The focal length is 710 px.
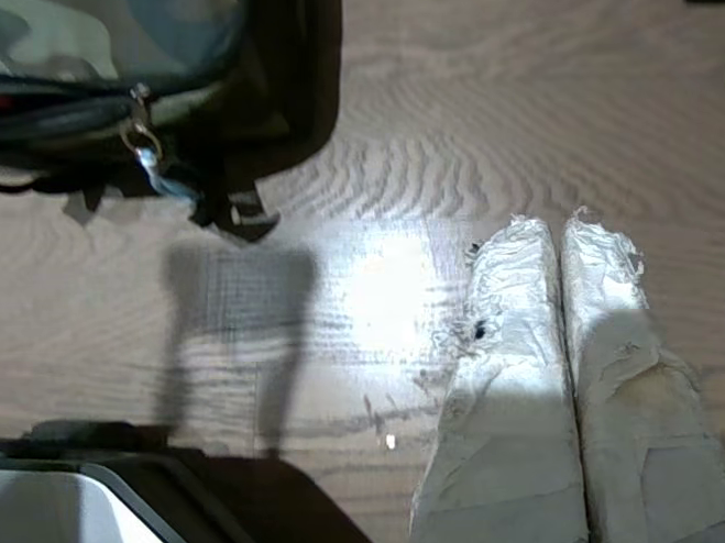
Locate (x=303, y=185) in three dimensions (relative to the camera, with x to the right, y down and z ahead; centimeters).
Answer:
(-5.1, -7.9, 67.3)

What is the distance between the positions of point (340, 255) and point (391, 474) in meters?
0.200

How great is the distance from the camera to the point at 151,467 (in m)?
0.439

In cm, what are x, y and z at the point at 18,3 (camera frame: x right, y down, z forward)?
(-23.5, -18.7, 55.0)

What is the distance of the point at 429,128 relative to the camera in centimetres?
65.7

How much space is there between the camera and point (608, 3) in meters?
0.638

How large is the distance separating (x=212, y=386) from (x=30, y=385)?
6.52 inches

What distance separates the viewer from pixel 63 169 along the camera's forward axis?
650 mm

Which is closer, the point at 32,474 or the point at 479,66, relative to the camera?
the point at 32,474

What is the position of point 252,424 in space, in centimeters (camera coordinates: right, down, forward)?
(-9.3, 13.6, 65.3)

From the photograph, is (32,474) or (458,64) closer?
(32,474)

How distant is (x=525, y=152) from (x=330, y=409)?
0.952 feet

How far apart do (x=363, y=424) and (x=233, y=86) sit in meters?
0.300

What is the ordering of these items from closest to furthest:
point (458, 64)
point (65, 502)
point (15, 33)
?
1. point (65, 502)
2. point (15, 33)
3. point (458, 64)

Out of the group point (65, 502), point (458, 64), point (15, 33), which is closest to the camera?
point (65, 502)

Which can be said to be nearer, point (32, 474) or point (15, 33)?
point (32, 474)

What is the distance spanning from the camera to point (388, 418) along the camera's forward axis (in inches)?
24.85

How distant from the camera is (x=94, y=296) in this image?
0.696 m

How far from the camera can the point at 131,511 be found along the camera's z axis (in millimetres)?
395

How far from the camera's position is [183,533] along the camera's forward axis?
40.2 cm

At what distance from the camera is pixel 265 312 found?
2.179 feet

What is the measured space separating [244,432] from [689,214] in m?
0.442

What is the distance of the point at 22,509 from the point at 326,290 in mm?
310
